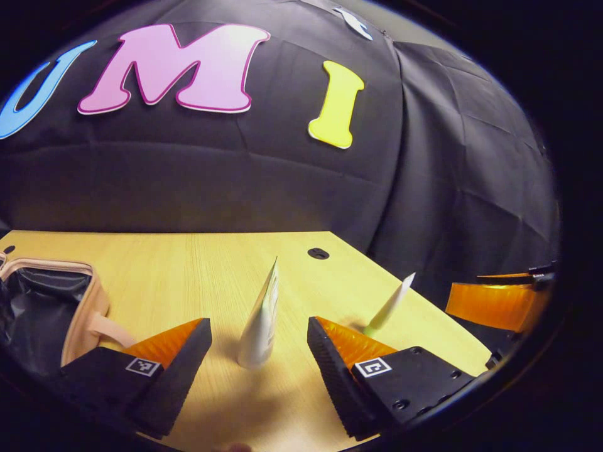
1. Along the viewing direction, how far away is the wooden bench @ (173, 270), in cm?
30.5 cm.
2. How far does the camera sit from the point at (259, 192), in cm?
43.8 cm.
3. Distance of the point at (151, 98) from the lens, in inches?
8.4 in.
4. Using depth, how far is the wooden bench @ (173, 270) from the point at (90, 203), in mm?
262 mm.
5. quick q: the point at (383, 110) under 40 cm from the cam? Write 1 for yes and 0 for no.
0
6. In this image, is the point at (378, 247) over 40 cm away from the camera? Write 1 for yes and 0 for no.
1
